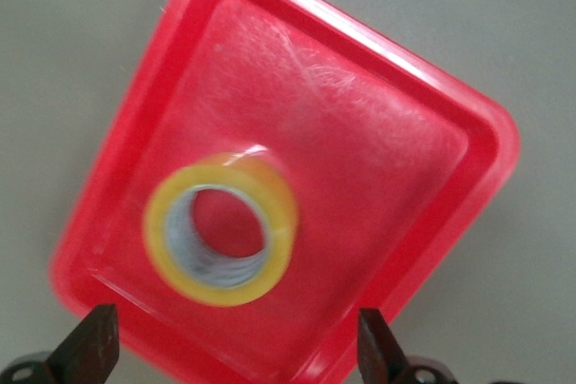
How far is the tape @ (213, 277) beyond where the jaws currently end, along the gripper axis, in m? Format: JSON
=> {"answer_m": 0.154}
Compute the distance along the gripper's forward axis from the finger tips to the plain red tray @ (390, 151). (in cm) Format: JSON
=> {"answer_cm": 15.8}
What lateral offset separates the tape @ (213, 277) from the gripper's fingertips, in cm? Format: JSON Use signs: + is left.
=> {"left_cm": 3.1}
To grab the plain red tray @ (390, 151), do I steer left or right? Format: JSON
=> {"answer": "right"}
